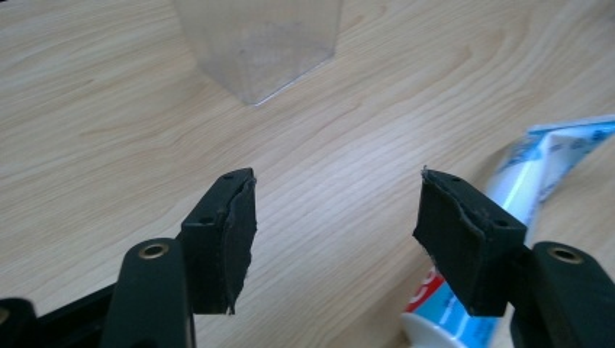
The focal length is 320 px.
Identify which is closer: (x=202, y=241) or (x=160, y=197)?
(x=202, y=241)

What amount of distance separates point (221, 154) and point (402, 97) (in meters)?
0.150

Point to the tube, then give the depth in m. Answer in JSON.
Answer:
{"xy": [509, 190], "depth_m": 0.166}

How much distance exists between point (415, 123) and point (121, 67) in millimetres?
253

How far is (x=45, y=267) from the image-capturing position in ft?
0.584

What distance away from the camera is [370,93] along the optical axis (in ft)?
0.848

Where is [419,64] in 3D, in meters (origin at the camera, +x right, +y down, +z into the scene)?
(0.100, -0.098, 0.279)

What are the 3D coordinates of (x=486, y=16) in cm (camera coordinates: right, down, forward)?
(18.5, -16.4, 32.4)

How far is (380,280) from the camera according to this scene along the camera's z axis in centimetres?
17.7

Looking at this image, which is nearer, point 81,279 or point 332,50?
point 81,279

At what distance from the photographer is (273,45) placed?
0.721 feet

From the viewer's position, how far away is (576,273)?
59mm

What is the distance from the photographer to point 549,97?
0.259 meters

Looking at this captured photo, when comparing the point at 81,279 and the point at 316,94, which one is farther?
the point at 316,94

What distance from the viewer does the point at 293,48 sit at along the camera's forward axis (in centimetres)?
23.7

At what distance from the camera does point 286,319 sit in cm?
16.5

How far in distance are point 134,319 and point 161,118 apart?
0.719ft

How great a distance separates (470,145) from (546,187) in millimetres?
55
